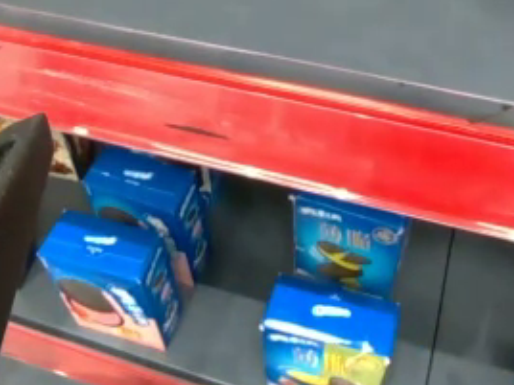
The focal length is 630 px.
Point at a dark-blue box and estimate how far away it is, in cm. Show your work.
Position in the image: (328, 326)
Edges: (261, 326), (391, 361)
Span in pixels = √((391 - 261)² + (361 - 326)²) = 135 px
Actual span ≈ 10.4 cm
Depth = focal length · actual span / span in pixels = 630 · 10.4 / 135 = 48.5 cm
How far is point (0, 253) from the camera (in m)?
0.093
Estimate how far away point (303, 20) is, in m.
0.271
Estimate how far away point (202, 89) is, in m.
0.259
